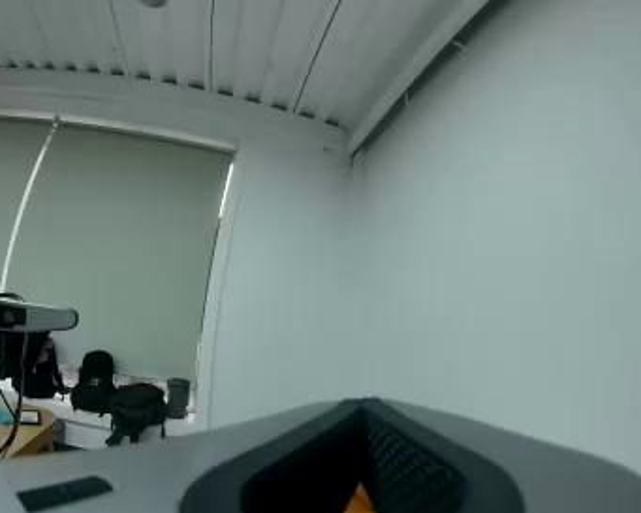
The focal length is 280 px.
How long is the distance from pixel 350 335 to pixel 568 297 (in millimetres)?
1453

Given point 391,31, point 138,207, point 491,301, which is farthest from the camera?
point 138,207

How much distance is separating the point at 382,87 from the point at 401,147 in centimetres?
52.1

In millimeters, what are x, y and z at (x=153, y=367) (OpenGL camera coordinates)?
(-1136, -728, -1733)

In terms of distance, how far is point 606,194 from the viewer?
534 mm

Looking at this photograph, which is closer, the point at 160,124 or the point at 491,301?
the point at 491,301

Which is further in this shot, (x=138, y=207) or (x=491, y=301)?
(x=138, y=207)

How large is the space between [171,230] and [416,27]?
80.98 inches

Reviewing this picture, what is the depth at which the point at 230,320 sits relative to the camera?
73.54 inches

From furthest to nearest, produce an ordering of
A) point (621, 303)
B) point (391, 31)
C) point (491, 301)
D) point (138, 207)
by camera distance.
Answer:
point (138, 207) > point (391, 31) > point (491, 301) > point (621, 303)

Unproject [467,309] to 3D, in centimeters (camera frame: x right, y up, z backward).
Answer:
(55.6, -20.2, -98.4)

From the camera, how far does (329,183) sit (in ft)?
7.69

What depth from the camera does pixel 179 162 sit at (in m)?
2.10

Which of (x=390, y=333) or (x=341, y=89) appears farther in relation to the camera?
(x=341, y=89)

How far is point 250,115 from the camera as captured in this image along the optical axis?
2206mm

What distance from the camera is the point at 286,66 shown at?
5.973ft

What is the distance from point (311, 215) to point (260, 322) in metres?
0.90

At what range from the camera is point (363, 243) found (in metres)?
2.02

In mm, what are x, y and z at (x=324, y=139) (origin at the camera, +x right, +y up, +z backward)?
(18, 996, -2345)

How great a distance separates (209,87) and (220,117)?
0.26 meters

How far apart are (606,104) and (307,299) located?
193.5cm

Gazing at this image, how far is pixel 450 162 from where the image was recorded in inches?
49.20

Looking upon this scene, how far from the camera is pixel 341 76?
182.5cm
